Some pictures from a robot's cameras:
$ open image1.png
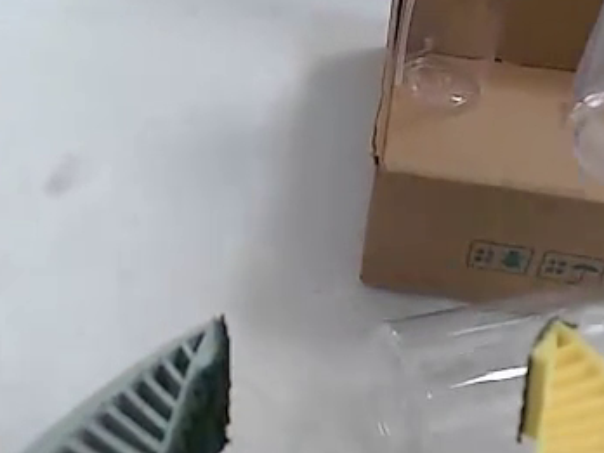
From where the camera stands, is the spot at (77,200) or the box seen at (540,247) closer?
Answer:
the box seen at (540,247)
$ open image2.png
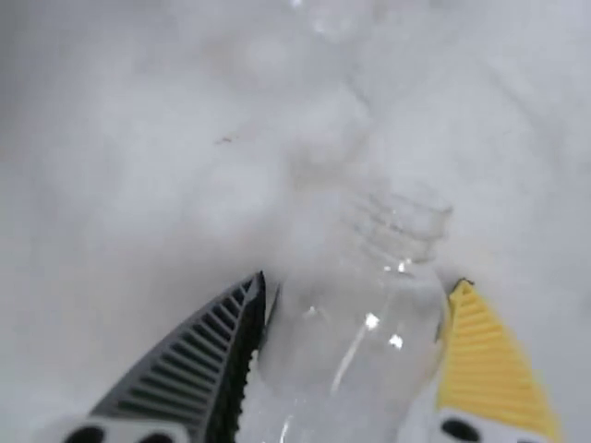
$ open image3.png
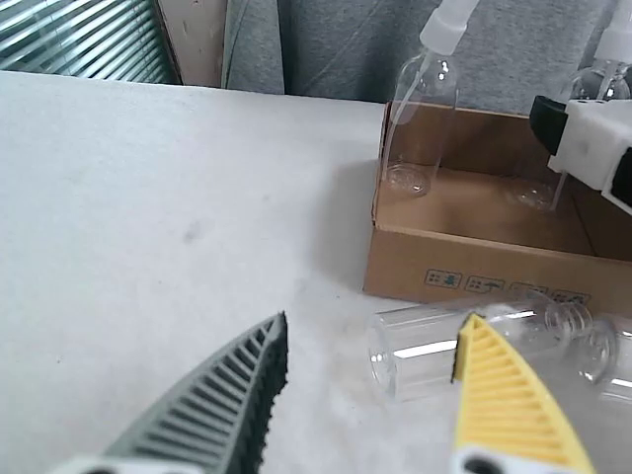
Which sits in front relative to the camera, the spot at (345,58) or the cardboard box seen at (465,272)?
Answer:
the cardboard box seen at (465,272)
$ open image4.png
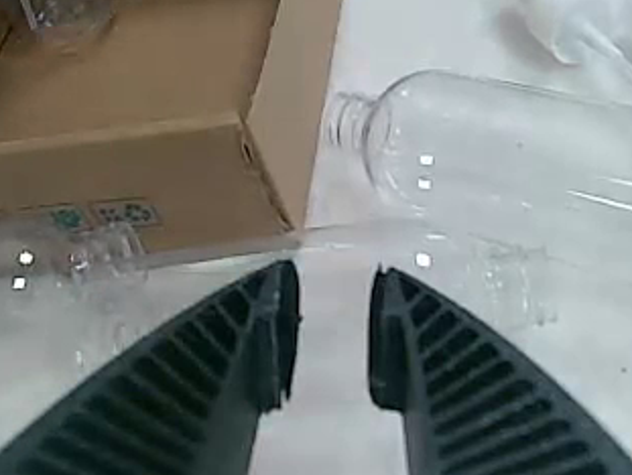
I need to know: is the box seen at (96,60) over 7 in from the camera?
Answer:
yes
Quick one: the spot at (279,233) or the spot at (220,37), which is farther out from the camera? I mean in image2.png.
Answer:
the spot at (279,233)
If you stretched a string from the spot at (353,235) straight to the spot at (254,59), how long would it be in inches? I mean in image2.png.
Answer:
2.0 in
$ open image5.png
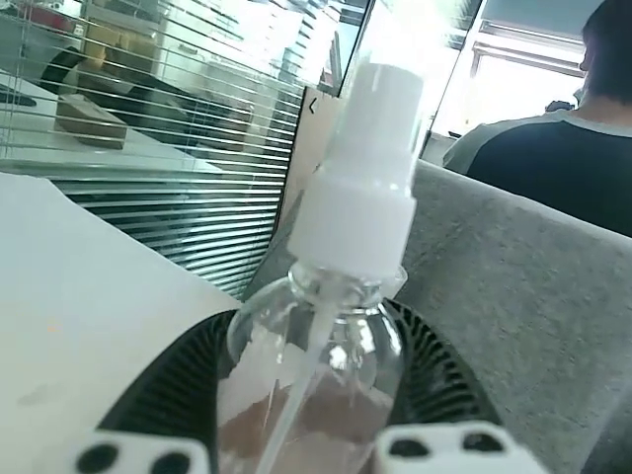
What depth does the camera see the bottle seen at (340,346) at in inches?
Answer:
3.9 in
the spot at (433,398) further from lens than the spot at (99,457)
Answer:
yes
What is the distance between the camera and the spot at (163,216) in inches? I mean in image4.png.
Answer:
10.9 in
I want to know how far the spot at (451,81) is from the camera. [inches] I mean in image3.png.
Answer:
12.4 in
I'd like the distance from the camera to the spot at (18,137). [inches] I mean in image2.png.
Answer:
4.3 in
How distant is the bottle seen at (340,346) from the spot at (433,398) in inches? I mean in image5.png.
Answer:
0.9 in
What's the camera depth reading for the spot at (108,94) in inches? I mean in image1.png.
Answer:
14.4 in
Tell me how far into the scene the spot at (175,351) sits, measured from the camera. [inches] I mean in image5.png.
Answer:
3.9 in
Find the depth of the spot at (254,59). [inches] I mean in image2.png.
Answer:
4.0 in
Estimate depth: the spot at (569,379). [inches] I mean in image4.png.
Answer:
8.6 in
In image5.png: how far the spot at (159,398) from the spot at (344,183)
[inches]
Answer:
2.2 in
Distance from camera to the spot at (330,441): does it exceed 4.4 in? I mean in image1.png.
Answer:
yes
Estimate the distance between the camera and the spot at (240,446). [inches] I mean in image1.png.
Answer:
10.1 in
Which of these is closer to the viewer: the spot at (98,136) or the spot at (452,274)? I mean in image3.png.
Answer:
the spot at (452,274)
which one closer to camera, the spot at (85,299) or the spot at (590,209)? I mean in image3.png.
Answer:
the spot at (85,299)
